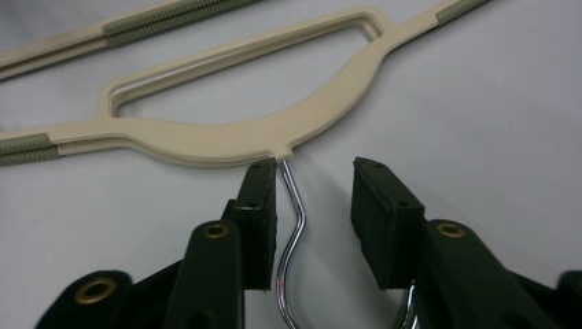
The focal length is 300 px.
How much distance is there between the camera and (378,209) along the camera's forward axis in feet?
0.252

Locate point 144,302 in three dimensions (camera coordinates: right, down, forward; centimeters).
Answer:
(-3.0, 2.8, 6.1)

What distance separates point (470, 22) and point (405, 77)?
0.181 feet

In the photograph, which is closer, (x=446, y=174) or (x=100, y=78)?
(x=446, y=174)

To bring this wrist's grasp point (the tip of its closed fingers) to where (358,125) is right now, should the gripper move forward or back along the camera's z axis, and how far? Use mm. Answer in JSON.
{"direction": "forward", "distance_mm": 25}

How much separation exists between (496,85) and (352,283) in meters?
0.115

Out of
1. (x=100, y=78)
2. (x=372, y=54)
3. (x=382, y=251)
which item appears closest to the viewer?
(x=382, y=251)

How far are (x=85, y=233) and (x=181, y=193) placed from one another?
1.70 inches

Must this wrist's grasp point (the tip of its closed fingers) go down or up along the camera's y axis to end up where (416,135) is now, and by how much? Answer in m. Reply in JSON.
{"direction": "up", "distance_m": 0.019}

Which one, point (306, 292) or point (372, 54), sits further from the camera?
point (372, 54)

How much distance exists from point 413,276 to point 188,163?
0.335 feet

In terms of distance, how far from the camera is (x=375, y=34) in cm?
16.5

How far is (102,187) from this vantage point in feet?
0.449

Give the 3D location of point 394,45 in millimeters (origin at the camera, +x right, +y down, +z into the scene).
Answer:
(55, -62, 156)

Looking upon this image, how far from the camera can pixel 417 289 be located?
0.072 meters

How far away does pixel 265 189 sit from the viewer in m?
0.081

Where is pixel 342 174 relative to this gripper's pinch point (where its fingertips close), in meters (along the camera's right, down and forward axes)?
(0.013, -0.002, 0.014)

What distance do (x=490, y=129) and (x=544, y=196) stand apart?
0.033 metres

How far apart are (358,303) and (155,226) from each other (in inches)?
3.37

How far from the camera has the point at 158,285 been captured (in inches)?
2.48

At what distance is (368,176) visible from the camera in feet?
0.280

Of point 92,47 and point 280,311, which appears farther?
point 92,47

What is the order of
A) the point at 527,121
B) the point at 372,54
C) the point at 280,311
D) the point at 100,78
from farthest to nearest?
the point at 100,78 > the point at 372,54 > the point at 527,121 > the point at 280,311

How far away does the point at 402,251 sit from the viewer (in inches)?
2.86

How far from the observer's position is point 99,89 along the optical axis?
0.169 meters

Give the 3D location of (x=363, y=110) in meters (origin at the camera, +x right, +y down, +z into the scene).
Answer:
(0.034, -0.026, 0.142)

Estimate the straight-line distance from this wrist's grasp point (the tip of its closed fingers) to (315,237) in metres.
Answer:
0.022
